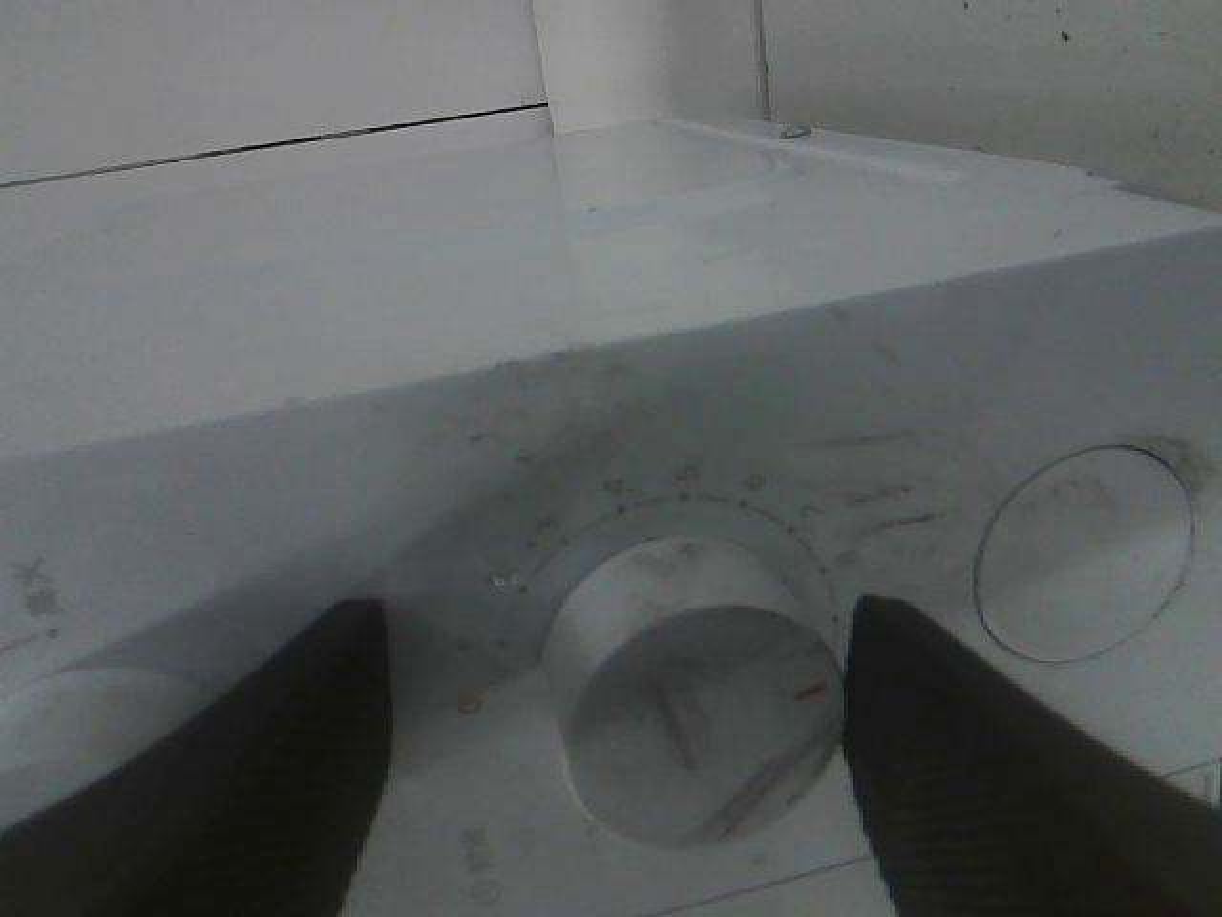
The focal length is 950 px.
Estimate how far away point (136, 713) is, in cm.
11.1
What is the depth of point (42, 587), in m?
0.11
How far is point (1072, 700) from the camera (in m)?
0.15
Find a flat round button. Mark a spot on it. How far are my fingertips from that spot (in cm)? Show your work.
Where the fingertips would meet: at (611, 669), depth ≈ 12.0 cm
Flat round button: at (1079, 556), depth ≈ 14.1 cm
Ahead = object depth - fingertip depth = 14.1 - 12.0 = 2.1 cm
Right of the fingertips ≈ 6.9 cm
Down from the fingertips ≈ -1.1 cm
Straight-line distance = √(ahead² + right² + down²) = √(2.1² + 6.9² + (-1.1)²) = 7.3 cm
